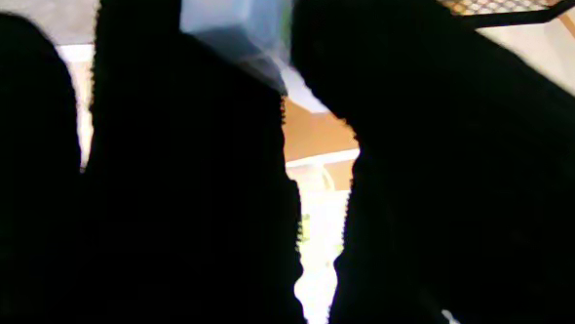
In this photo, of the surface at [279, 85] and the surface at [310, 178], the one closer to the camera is the surface at [279, 85].
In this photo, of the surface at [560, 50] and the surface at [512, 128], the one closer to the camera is the surface at [512, 128].
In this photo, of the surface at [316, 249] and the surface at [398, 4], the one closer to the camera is the surface at [398, 4].
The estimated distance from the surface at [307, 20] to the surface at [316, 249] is 290 mm.
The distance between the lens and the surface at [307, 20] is 89 mm.
